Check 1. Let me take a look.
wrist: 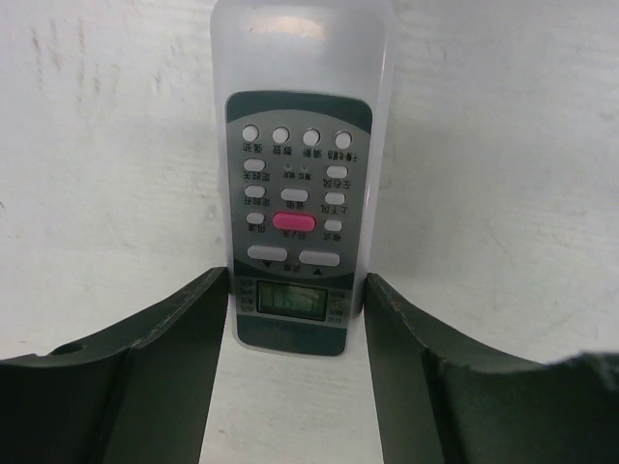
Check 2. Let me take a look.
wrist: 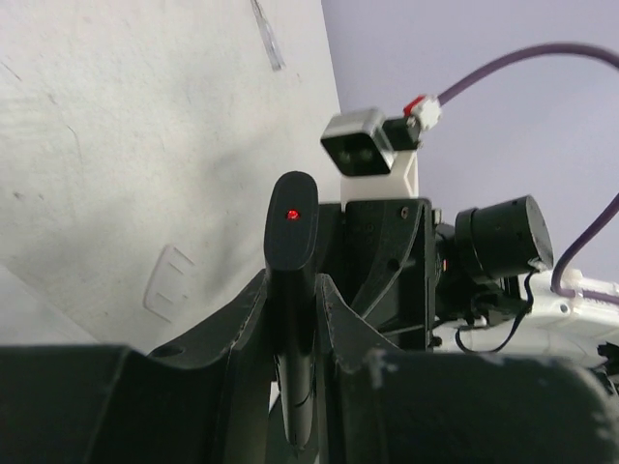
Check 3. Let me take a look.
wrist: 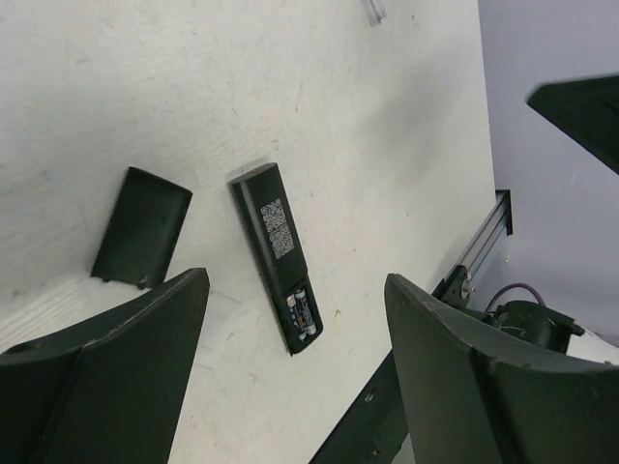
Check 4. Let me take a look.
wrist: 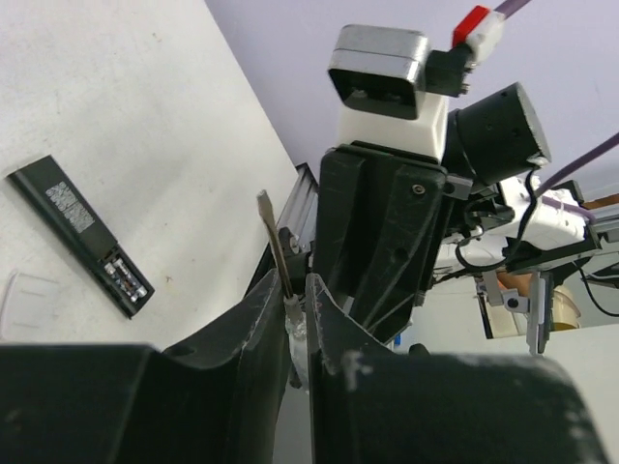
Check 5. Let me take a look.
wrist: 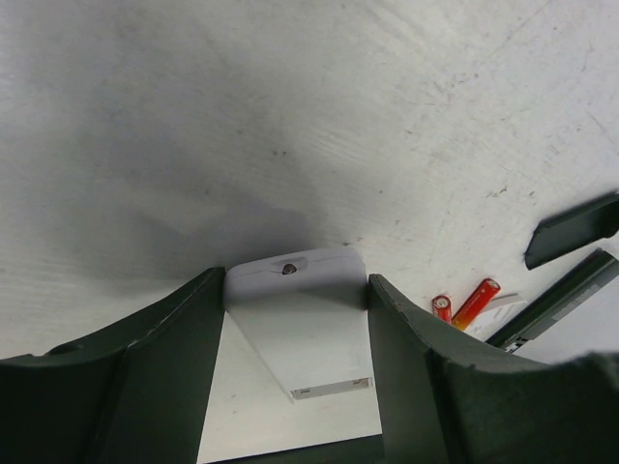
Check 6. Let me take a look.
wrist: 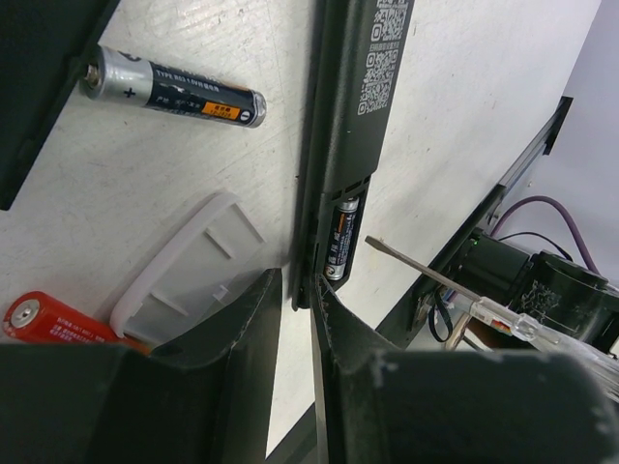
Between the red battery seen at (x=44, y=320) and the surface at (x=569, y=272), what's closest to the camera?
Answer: red battery seen at (x=44, y=320)
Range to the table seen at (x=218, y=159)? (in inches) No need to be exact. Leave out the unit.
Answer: 4
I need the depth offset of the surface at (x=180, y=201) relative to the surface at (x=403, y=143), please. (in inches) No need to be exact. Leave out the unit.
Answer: -4
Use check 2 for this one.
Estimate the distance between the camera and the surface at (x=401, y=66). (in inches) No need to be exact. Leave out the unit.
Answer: 26
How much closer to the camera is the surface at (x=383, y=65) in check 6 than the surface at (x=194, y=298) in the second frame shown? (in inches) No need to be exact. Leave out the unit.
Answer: 7
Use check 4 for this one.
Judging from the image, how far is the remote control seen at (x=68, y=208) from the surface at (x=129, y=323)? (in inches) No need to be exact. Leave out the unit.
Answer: 5
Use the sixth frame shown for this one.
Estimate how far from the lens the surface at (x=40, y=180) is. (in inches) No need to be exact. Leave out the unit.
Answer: 3
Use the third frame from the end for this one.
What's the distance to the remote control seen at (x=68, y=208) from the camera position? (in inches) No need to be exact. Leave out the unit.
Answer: 12
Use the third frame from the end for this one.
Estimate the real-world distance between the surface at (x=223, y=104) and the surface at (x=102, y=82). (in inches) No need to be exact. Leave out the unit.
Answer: 9
